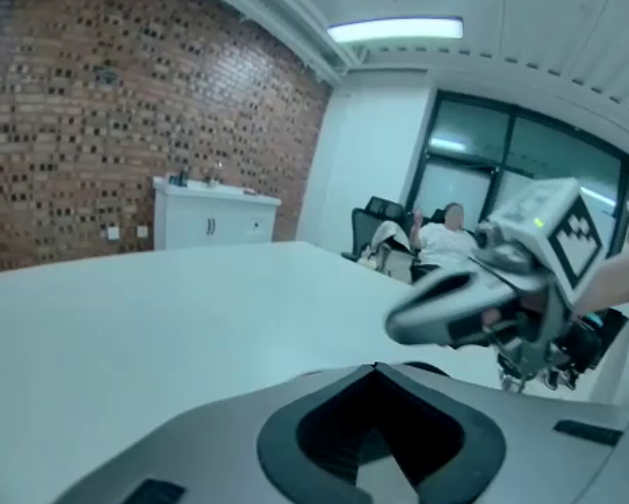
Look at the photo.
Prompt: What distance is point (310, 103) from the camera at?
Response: about 233.3 centimetres

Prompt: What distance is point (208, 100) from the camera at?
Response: about 157.7 centimetres

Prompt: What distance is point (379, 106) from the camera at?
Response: about 206.8 centimetres

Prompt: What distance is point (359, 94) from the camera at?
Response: about 222.2 centimetres

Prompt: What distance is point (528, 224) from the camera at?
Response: about 9.2 centimetres

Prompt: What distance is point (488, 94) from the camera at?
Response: about 144.7 centimetres

